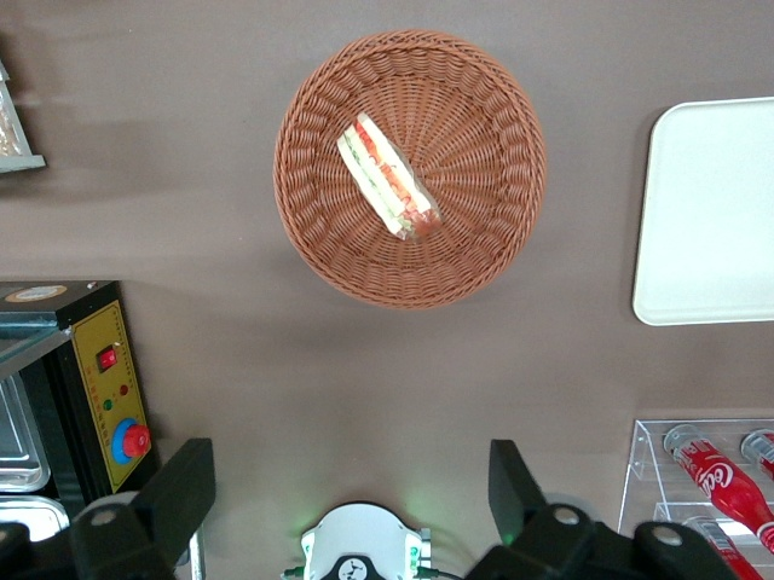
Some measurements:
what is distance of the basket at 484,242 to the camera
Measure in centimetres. 55.4 centimetres.
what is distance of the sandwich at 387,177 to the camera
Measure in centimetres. 46.2 centimetres.
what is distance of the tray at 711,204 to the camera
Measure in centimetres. 55.3 centimetres.
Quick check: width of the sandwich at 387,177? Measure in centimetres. 5.4 centimetres.
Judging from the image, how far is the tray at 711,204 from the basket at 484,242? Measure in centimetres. 27.5 centimetres.
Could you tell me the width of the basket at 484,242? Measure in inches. 11.4 inches.
